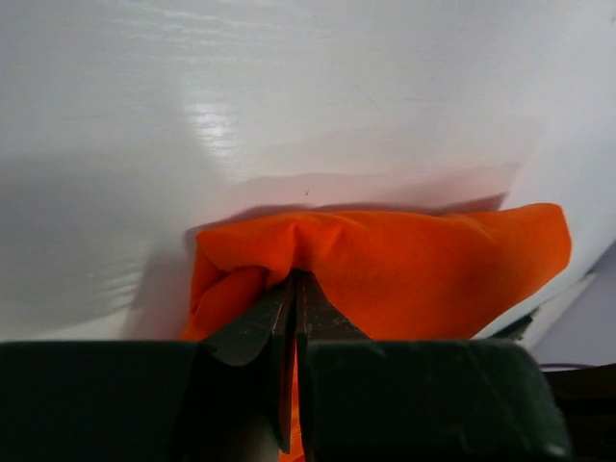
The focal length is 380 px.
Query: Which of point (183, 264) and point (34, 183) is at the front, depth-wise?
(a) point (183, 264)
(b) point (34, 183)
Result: b
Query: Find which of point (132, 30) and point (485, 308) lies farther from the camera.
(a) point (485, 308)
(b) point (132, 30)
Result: a
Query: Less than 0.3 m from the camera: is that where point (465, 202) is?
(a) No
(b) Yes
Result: b
